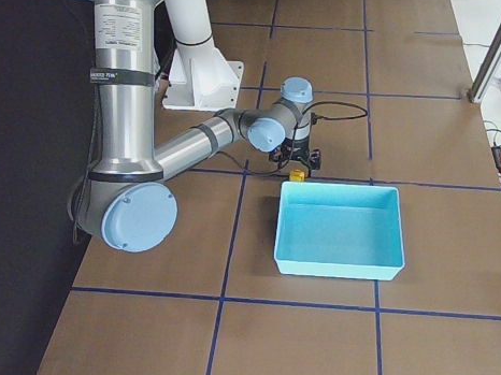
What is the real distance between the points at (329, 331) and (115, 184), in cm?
62.7
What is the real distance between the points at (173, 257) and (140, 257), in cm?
9.2
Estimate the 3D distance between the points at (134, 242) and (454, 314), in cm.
78.9
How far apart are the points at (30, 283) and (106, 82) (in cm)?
71.5
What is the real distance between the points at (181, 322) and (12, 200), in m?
0.486
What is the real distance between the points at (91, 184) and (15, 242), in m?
0.502
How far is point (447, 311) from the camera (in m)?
1.007
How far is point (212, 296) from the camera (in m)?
1.029
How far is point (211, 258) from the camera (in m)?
1.087
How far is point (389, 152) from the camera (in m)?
1.306
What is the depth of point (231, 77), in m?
1.461
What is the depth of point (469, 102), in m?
1.435
